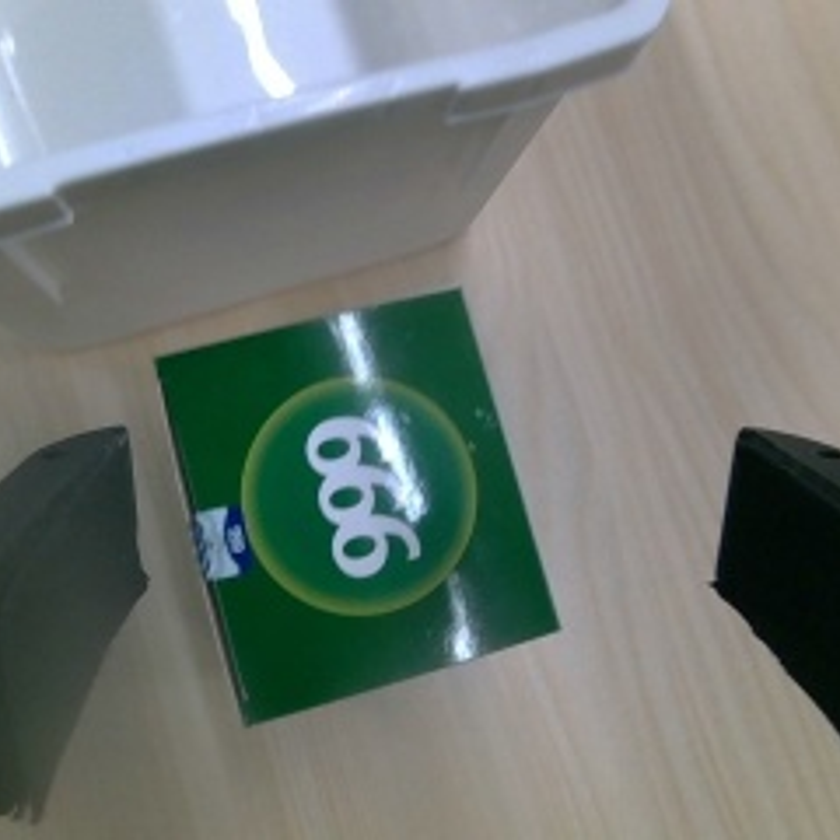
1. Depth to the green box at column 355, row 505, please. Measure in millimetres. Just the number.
171
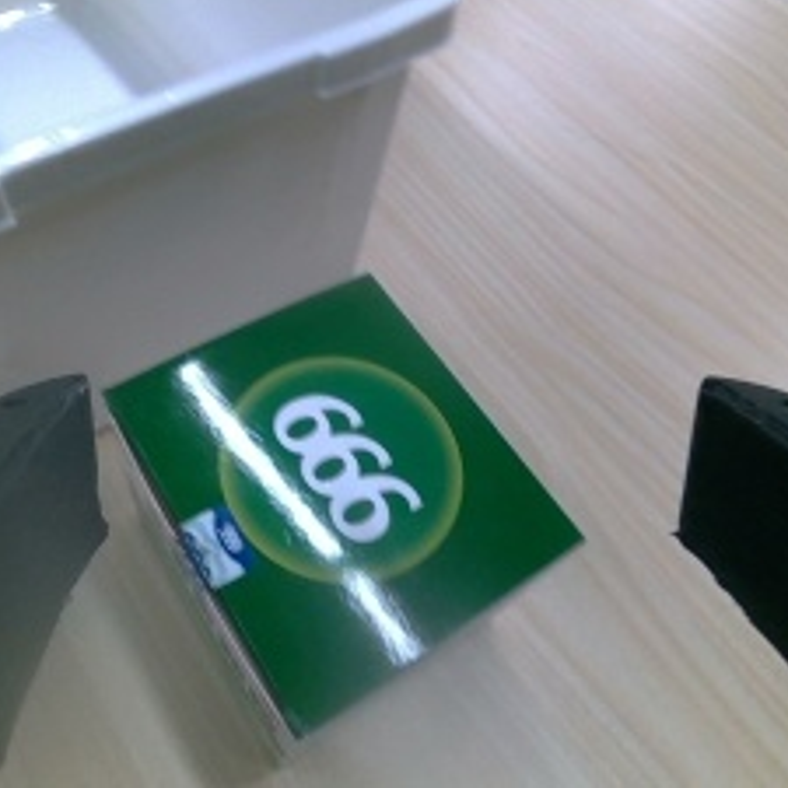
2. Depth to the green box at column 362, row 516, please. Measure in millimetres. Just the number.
160
